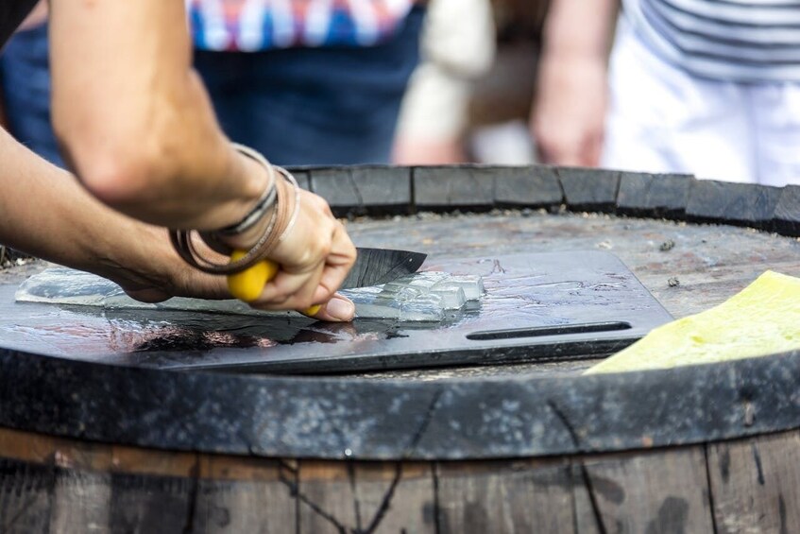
The span of the yellow plastic handle from edge to edge is 1 in.
The estimate for the length of the brown bracelet at column 261, row 245 is 3 in.
Measured in 3D, the distance from the brown bracelet at column 261, row 245 to the blue jeans at column 314, row 97 is 40 in.
